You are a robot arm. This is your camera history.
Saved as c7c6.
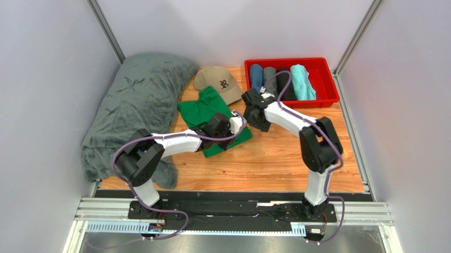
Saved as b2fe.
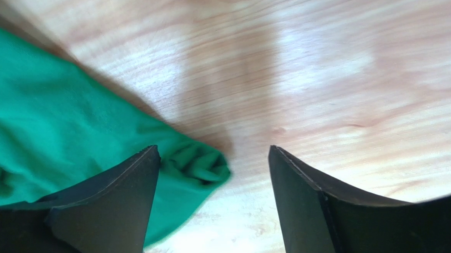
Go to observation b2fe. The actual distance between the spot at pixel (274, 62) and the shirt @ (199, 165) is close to 91 mm.
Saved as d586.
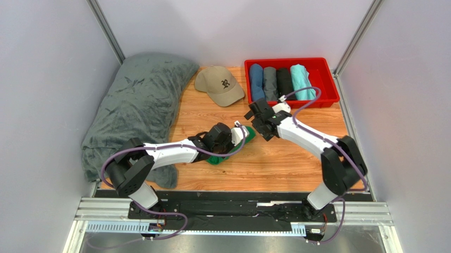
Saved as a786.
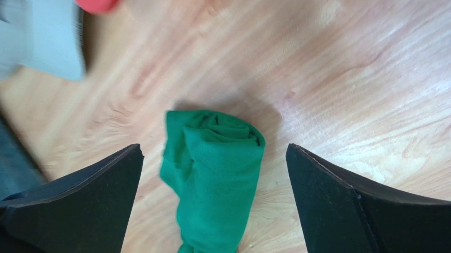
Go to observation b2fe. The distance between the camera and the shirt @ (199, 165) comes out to 186 mm.
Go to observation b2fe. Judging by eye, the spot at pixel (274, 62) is 164 mm from the camera.
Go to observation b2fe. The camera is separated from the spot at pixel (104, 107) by 175 mm.
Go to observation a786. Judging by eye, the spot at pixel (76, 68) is 272 mm from the camera.
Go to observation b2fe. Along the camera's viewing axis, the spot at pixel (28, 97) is 167 mm out.
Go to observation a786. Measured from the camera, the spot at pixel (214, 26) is 215 mm away.
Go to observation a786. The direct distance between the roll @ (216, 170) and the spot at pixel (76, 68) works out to 208 mm.
